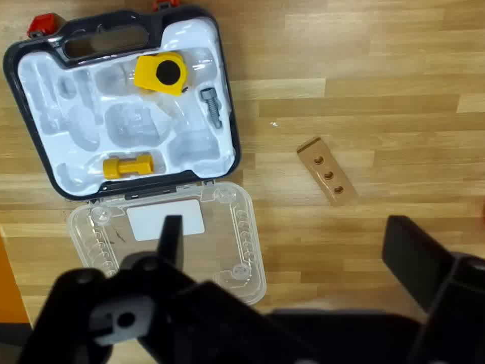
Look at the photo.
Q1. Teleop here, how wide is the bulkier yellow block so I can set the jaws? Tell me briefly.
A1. About 2.6 inches across.

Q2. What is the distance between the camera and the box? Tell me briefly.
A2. 20.3 inches from the camera.

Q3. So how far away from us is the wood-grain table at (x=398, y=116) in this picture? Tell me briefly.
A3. It's about 20.8 inches away.

